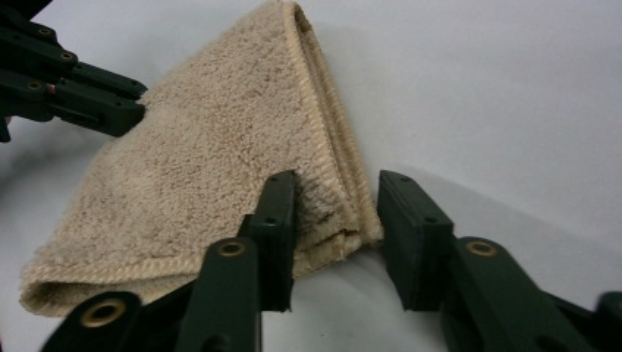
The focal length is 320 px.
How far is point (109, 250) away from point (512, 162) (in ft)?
0.462

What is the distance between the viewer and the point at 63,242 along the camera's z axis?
125mm

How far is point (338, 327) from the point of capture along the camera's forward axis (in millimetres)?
103

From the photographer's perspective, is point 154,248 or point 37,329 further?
point 37,329

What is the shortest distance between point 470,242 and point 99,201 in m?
0.150

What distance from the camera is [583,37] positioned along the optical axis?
11.8 centimetres

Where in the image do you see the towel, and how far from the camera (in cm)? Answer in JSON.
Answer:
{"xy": [204, 169], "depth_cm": 11.7}

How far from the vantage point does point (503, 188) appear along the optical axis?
10.3 cm

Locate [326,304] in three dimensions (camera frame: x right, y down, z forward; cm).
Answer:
(0.6, 4.3, 10.8)

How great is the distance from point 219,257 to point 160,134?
109 mm

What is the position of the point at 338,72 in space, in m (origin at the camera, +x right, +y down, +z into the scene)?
(0.014, -0.051, 0.157)

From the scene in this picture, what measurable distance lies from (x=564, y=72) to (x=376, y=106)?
0.068 meters

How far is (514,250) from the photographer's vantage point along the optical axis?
94 millimetres

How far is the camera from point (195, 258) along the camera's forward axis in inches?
3.75

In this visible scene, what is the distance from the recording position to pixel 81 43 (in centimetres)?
30.7

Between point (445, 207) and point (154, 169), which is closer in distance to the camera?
point (445, 207)

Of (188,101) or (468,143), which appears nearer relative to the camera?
(468,143)

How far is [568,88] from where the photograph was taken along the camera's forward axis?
0.111m
